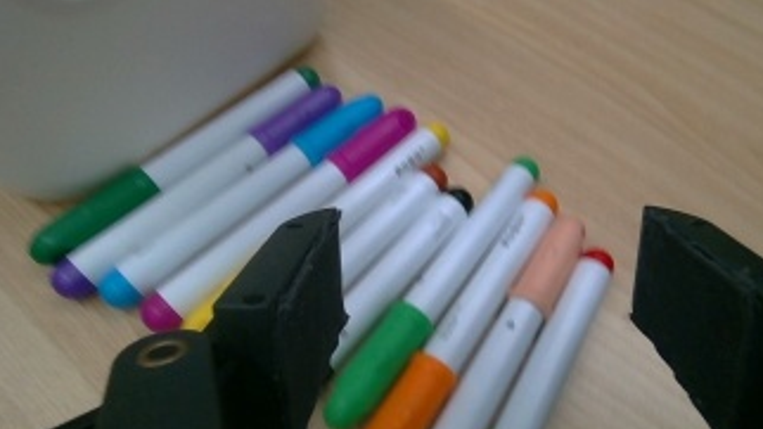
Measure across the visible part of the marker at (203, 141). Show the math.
Real span ≈ 13.2 cm
Endpoints: (31, 255), (311, 70)
Span in the image = sqrt((311 - 31)^2 + (255 - 70)^2) = 336 px
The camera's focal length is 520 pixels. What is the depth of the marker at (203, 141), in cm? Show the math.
Depth = focal length * real span / span in the image = 520 * 13.2 / 336 = 20.4 cm
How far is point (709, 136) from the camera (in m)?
0.26
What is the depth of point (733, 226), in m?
0.23
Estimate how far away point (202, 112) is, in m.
0.22
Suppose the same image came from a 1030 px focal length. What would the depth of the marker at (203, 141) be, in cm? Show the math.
Depth = focal length * real span / span in the image = 1030 * 13.2 / 336 = 40.5 cm
